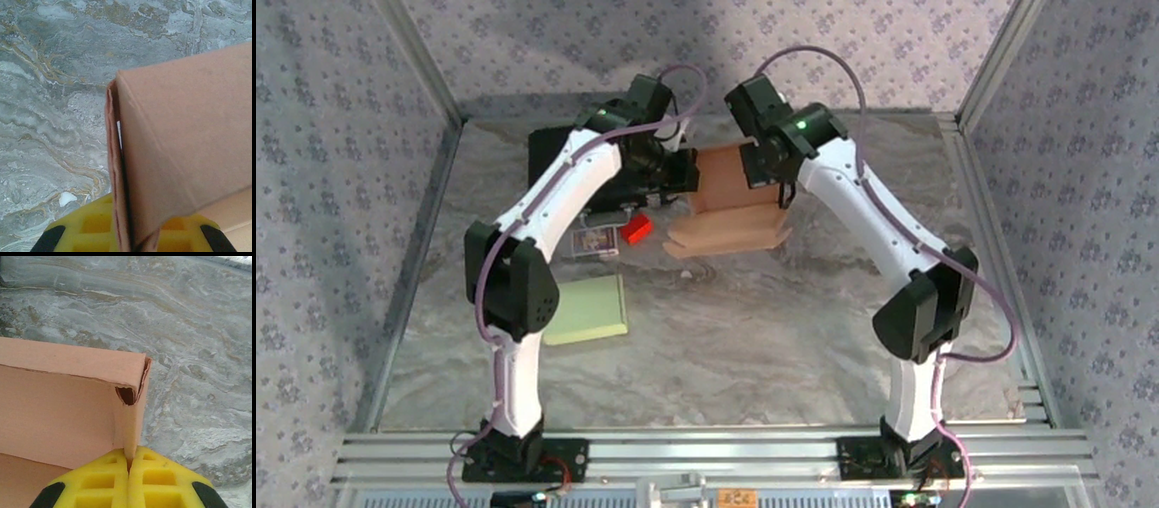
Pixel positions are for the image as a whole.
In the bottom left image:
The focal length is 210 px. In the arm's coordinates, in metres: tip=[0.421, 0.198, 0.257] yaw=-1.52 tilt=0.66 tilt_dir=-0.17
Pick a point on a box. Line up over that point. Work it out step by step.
Box: pixel (36, 414)
Going straight down, the gripper lands at: (102, 434)
Offset right in the image ≈ -0.055 m
Offset up in the image ≈ 0.023 m
Image right, in the arm's axes = (cos(yaw), sin(yaw)) = (cos(-1.52), sin(-1.52)) = (0.051, -0.999)
Image up, in the arm's axes = (-sin(yaw), cos(yaw)) = (0.999, 0.051)
Move = offset right × image right + offset up × image up = -0.055 × (0.051, -0.999) + 0.023 × (0.999, 0.051) = (0.020, 0.056) m
Target = tip + move = (0.421, 0.198) + (0.020, 0.056) = (0.441, 0.254) m
Distance to move = √(0.020² + 0.056²) = 0.059 m
Already lined up (within 0.02 m)? 0.059 ≥ 0.02, so no
